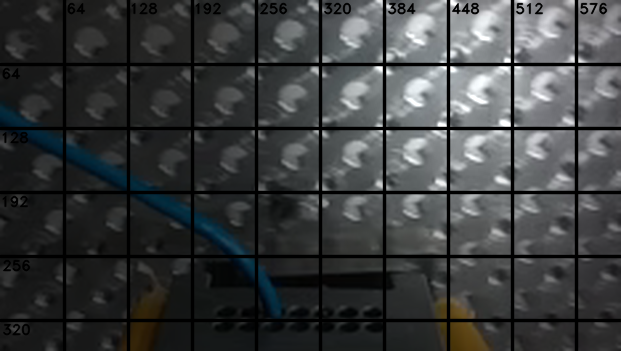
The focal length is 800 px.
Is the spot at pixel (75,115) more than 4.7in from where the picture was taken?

yes

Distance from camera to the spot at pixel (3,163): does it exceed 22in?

no

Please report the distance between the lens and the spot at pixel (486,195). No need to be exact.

11in

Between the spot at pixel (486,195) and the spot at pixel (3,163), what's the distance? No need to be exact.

6in

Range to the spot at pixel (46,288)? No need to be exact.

11in

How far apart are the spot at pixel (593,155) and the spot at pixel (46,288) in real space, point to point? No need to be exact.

7in

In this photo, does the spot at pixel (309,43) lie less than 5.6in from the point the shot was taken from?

no

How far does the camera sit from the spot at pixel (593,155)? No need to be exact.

10in

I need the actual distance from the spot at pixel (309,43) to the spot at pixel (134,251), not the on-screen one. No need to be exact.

4in

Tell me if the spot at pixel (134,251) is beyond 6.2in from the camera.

yes

